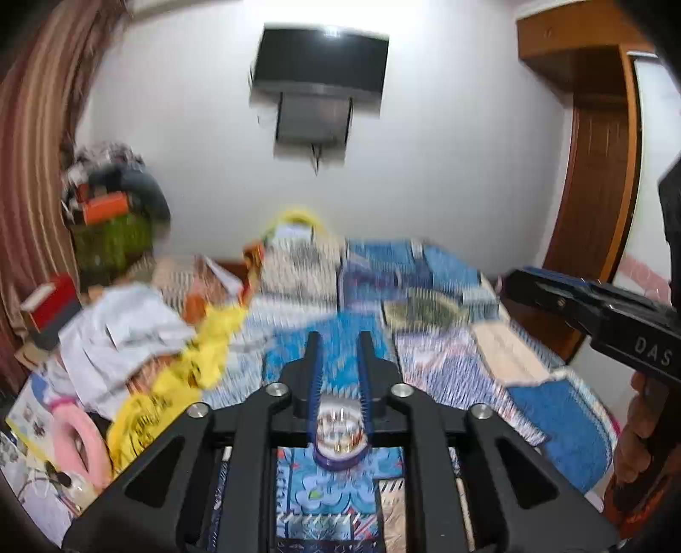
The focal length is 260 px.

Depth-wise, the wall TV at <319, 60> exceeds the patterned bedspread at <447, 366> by 27 in.
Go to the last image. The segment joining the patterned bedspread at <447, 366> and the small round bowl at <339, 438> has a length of 9 in.
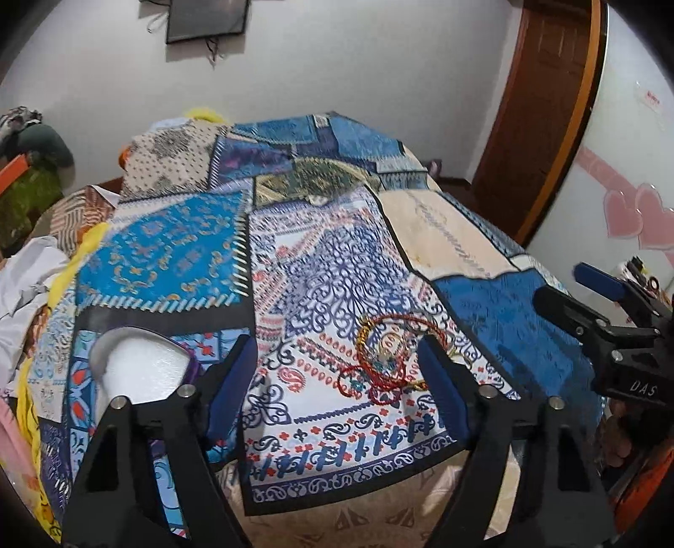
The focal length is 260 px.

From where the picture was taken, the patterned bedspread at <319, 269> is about 8 in away.
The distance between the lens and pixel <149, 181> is 17 in.
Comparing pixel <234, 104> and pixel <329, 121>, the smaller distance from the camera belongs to pixel <329, 121>.
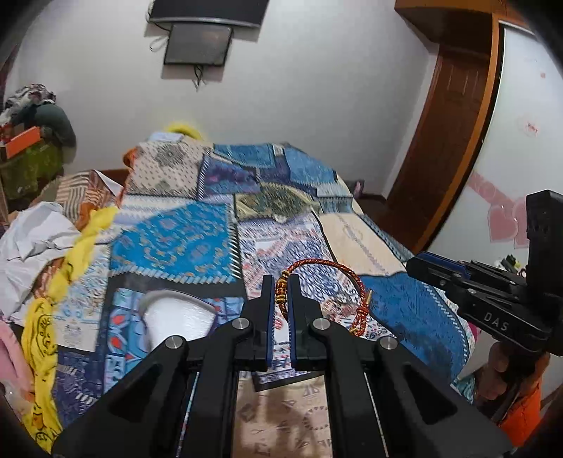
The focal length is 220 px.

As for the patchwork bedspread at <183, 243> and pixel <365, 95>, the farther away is pixel <365, 95>.
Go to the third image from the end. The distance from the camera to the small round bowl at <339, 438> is 11 in.
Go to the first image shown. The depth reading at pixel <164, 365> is 20 in.
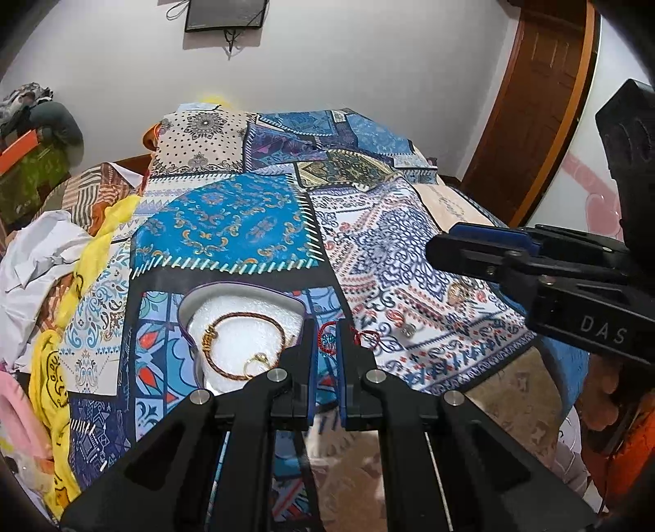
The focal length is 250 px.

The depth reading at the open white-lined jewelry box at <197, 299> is 7 in.
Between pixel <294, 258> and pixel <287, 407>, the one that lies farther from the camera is pixel <294, 258>.
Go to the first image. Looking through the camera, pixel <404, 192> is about 62 in away.
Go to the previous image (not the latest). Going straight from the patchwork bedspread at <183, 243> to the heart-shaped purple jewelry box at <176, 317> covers 6 in.
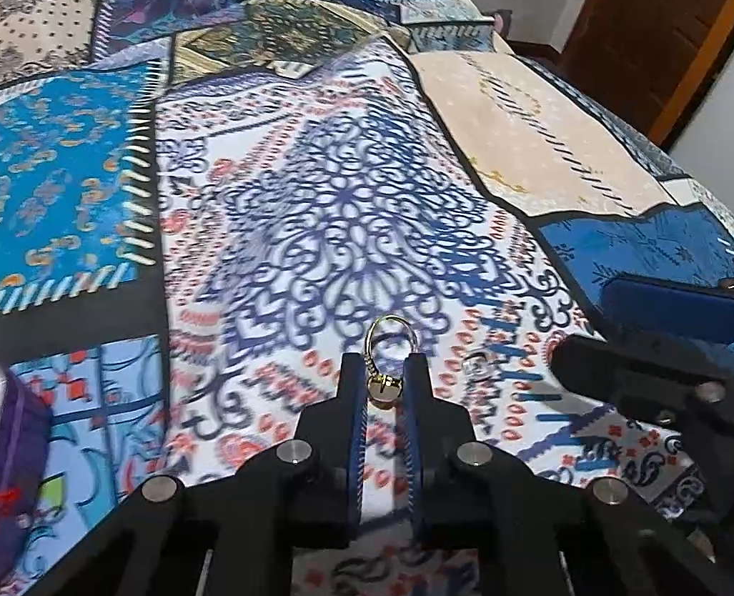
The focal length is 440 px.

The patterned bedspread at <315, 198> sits 6 in from the camera.
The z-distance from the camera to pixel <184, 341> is 6 in.
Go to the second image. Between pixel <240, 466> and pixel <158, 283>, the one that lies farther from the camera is pixel <158, 283>.
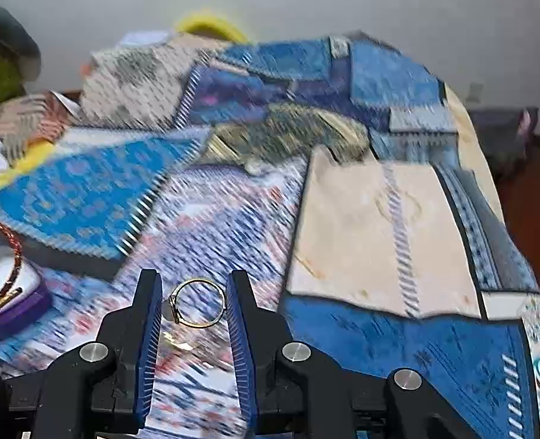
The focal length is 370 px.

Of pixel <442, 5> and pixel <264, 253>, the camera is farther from pixel <442, 5>.
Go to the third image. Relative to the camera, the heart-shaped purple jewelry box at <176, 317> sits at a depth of 9 in.
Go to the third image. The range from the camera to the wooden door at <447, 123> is 54 in.
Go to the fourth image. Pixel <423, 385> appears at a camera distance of 6 in.
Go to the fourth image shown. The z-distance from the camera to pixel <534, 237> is 5 in.
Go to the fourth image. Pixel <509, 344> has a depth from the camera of 6 in.
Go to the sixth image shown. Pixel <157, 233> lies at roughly 14 in from the camera.
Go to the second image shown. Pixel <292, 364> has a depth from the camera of 6 in.
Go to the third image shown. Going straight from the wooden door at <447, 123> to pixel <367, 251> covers 75 in.
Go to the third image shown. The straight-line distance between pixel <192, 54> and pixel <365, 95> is 54 in.
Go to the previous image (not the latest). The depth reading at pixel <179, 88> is 10 in.
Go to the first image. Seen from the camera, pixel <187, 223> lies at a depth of 58 in.
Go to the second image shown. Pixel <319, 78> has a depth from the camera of 45 in.
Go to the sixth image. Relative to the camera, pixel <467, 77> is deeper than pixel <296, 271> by 46 in.
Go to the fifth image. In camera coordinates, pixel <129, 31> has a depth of 16 in.
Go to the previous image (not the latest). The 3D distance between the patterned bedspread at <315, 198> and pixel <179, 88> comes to 7 in.
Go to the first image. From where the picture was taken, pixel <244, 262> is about 39 in away.
